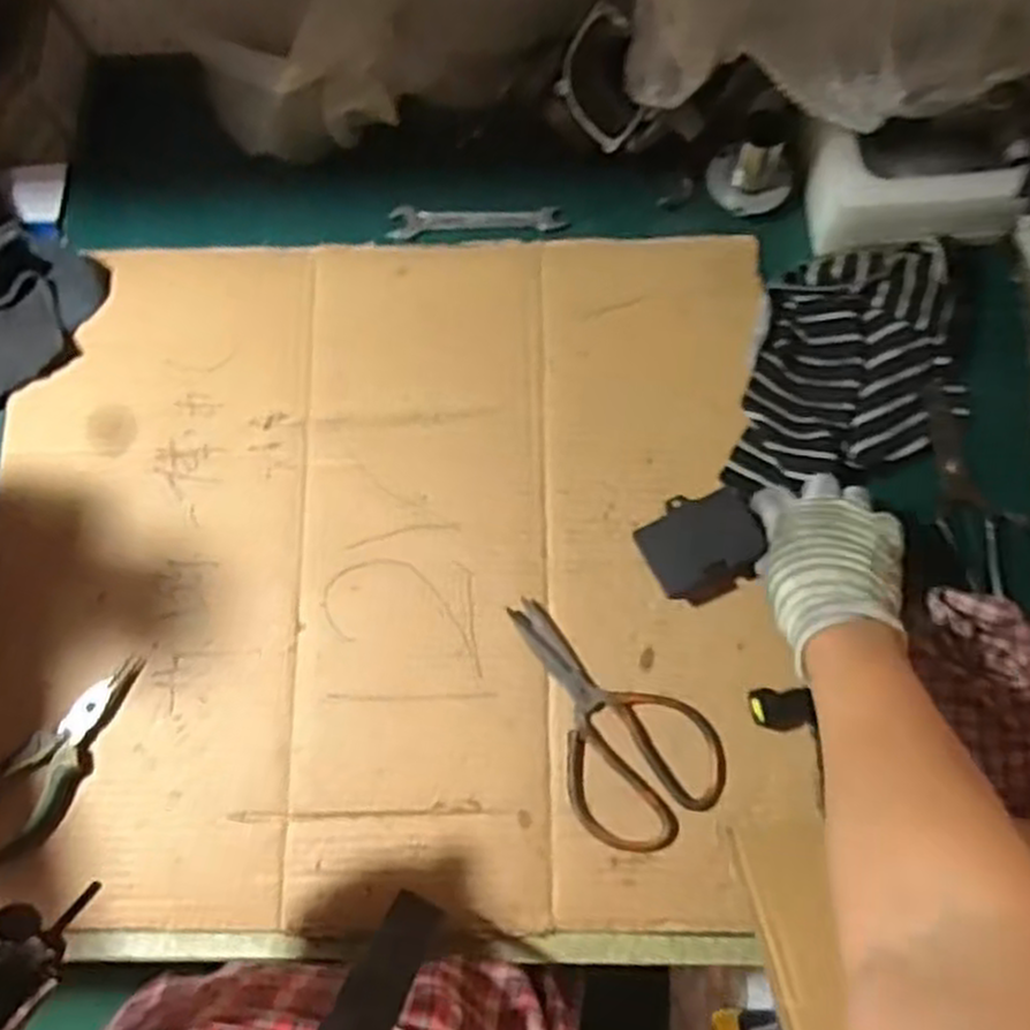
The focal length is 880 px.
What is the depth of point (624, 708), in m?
0.613
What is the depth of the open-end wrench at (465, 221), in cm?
73.2
